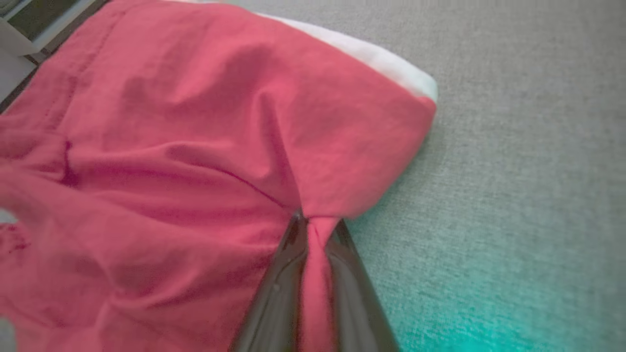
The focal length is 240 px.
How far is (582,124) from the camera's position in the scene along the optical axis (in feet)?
0.26

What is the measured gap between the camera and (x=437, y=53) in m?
0.12

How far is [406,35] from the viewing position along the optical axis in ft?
0.43

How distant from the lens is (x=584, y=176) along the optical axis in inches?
2.88

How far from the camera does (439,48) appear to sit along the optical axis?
4.73 inches

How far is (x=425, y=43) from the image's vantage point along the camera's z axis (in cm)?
12.5

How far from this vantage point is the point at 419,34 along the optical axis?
0.13 m

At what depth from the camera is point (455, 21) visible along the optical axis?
0.415 feet

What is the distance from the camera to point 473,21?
12.2cm
